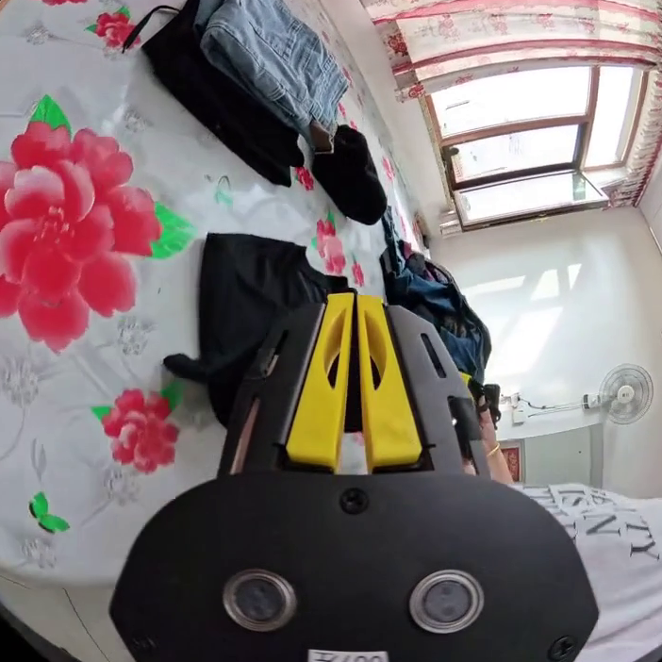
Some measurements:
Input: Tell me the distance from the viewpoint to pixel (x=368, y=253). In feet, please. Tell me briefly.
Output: That's 3 feet.
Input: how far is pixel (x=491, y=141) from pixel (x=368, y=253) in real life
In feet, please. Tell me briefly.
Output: They're about 8 feet apart.
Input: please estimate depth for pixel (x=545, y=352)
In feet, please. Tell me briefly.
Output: About 7 feet.
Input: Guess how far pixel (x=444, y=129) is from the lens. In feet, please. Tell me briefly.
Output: Maybe 6 feet.
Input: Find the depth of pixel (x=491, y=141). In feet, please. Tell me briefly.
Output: 6 feet.
